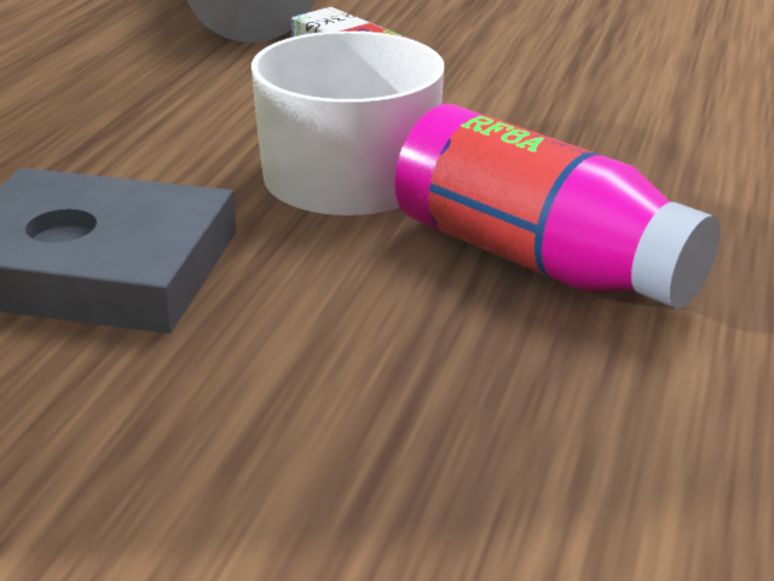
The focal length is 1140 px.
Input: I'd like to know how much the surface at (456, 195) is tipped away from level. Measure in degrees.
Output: 79°
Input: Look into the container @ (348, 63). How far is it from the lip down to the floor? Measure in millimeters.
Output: 42 mm
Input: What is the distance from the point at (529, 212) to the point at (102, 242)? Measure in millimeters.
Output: 134 mm
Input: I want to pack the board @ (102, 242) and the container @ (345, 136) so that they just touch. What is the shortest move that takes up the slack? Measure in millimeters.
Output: 26 mm
